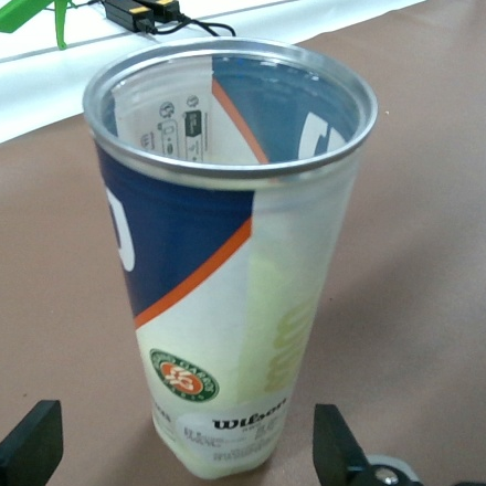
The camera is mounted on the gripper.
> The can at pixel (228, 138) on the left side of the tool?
Nope
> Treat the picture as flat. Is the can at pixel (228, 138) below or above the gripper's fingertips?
Above
